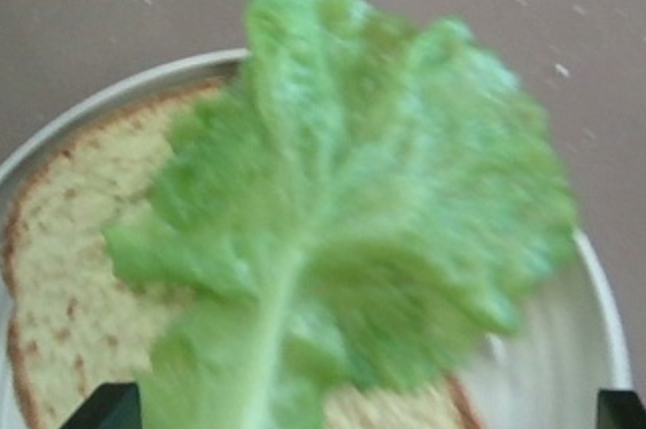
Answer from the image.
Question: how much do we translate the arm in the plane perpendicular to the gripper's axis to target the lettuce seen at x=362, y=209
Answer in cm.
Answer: left: 0.5cm and up: 3.3cm

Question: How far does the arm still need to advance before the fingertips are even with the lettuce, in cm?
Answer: 4.1cm

